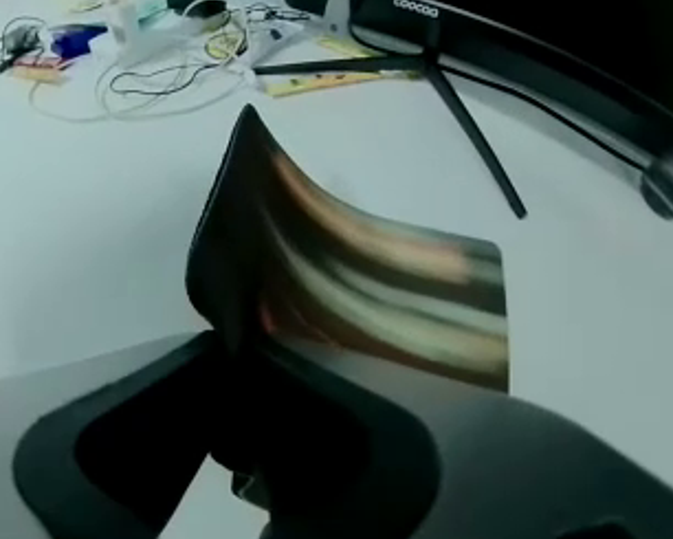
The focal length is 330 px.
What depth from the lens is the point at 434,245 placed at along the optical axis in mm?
260

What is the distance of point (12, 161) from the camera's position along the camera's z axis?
0.226 meters

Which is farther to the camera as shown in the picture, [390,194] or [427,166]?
[427,166]

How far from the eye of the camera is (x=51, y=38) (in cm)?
30.4

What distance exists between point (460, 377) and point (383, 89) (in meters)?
0.305

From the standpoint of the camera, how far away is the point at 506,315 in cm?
24.1

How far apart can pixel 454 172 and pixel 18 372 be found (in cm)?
37.8

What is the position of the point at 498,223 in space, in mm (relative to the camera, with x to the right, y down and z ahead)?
(137, -34, 283)

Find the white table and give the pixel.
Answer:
(42, 218)

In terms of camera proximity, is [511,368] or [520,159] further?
[520,159]

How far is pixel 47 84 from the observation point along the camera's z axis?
0.289 metres

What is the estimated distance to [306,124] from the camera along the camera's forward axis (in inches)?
12.18

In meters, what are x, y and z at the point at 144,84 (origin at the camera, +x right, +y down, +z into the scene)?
(-0.225, -0.217, 0.309)

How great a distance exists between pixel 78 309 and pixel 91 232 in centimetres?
6.7

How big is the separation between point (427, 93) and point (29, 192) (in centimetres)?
44.4

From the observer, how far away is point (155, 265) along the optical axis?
0.215 meters

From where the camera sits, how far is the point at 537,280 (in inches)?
10.31

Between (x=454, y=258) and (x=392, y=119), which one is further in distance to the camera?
(x=392, y=119)
